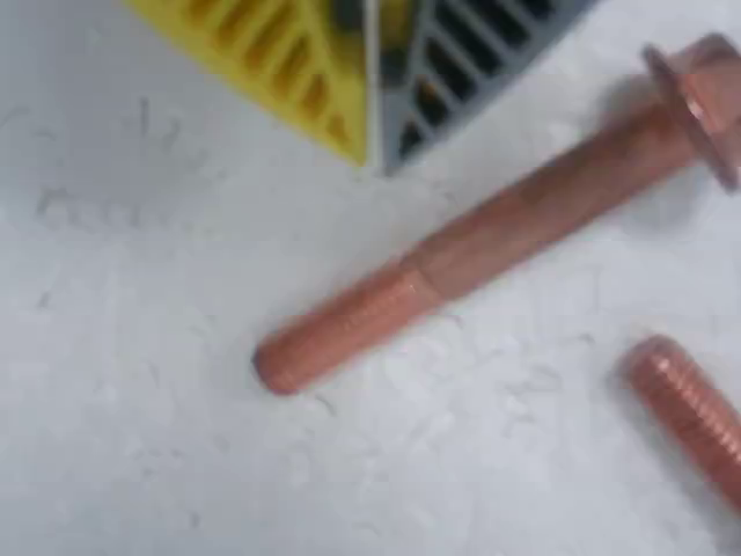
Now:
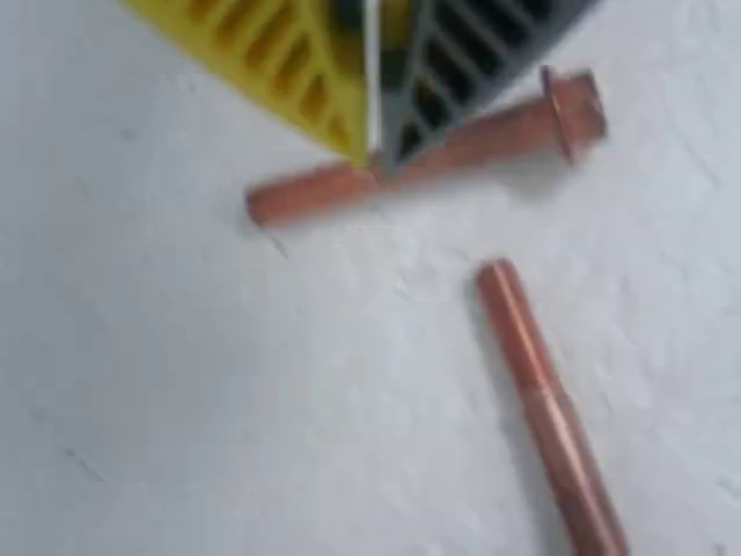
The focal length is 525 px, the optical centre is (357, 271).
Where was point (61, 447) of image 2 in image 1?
out of view
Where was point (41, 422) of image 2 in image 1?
out of view
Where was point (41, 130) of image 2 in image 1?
out of view
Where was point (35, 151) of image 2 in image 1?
out of view
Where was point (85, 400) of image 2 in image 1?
out of view
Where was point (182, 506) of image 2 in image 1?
out of view
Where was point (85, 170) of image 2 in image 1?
out of view
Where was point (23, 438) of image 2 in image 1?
out of view
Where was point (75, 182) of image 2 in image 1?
out of view
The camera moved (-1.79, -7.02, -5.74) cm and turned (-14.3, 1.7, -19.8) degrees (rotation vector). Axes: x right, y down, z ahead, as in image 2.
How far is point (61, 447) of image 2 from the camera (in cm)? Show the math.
Match in image 1: out of view, so can't triangulate
Depth ~ 20.8 cm
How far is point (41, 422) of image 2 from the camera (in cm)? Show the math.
Match in image 1: out of view, so can't triangulate
Depth ~ 20.8 cm
